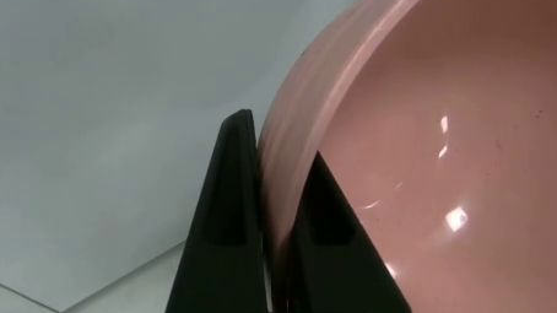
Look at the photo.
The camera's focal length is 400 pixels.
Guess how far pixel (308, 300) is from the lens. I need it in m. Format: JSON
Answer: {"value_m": 0.073}
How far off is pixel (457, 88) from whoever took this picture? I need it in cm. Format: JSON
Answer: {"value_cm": 16.5}
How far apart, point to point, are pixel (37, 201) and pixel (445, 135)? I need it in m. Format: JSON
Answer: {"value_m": 0.262}
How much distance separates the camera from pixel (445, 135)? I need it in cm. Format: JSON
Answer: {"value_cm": 17.4}
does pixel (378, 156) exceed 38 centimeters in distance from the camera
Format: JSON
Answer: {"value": false}
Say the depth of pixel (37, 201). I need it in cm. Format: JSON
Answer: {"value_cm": 27.0}
